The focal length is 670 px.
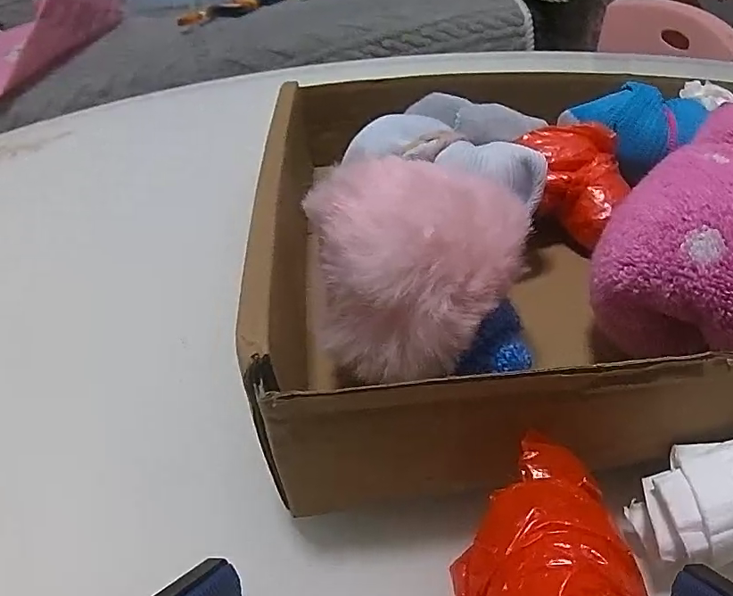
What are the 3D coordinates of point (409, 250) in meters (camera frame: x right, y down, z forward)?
(0.011, -0.012, 0.168)

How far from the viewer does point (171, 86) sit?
1.083 metres

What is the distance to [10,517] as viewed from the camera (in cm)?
17.6

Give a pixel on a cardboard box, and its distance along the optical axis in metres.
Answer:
[427, 432], 0.146 metres

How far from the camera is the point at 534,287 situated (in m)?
0.239

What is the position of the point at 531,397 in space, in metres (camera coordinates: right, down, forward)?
(0.036, 0.021, 0.141)

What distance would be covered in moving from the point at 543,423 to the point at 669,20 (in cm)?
88.7

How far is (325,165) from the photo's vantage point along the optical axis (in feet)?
1.130

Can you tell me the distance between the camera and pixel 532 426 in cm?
14.6

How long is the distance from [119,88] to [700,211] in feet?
3.623

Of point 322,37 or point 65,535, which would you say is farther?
point 322,37

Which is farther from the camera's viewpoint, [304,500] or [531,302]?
[531,302]

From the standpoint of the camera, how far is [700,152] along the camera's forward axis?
0.188 metres

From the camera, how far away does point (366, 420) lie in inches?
5.65

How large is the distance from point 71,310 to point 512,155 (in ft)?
0.609

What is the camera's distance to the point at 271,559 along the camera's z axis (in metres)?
0.158

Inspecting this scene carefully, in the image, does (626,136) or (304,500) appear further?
(626,136)

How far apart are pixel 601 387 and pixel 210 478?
0.110 metres

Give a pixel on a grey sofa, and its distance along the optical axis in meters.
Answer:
[195,12], 1.170 meters
